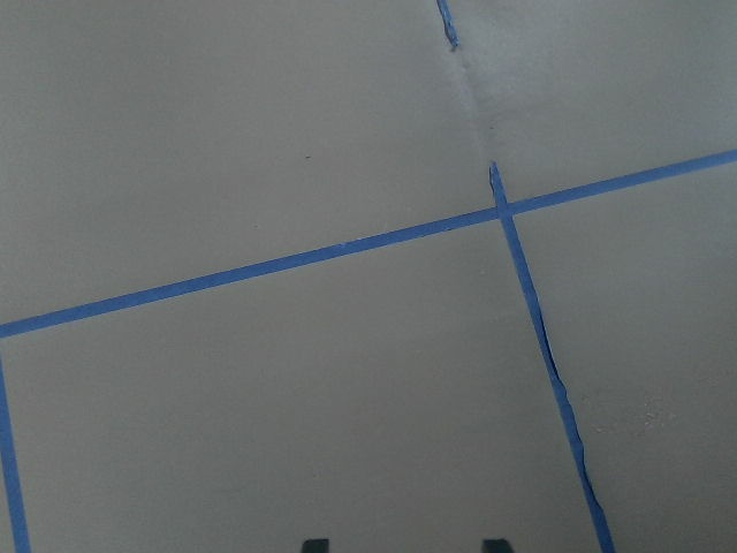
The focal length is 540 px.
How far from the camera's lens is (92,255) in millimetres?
406

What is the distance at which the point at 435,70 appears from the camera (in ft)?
1.47

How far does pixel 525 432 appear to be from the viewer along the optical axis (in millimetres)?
405

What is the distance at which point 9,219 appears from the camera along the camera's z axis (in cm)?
40.7

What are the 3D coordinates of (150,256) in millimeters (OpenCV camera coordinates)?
(-167, -18, 409)

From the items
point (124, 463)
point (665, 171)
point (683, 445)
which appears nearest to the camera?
point (124, 463)

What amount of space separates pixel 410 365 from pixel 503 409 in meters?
0.08

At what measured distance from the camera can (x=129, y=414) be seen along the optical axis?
389mm

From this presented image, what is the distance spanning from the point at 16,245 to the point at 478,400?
36.9 cm

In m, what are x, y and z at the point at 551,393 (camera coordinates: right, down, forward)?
(0.139, 0.087, 0.411)

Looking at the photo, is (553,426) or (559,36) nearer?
(553,426)

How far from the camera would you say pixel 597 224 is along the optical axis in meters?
0.44

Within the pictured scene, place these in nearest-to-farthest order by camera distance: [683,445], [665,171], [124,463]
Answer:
[124,463] < [683,445] < [665,171]

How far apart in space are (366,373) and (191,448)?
13.8cm

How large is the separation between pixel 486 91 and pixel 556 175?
92 mm

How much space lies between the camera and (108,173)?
16.43 inches

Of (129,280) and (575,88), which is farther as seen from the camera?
(575,88)

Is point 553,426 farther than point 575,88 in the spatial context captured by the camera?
No

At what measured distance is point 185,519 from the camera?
380 millimetres

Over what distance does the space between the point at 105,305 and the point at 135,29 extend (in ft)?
0.75

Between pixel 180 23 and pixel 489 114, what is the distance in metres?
0.27

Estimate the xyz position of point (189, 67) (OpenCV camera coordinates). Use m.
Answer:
(-0.146, -0.173, 0.436)

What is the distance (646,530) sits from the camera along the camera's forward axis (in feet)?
1.31
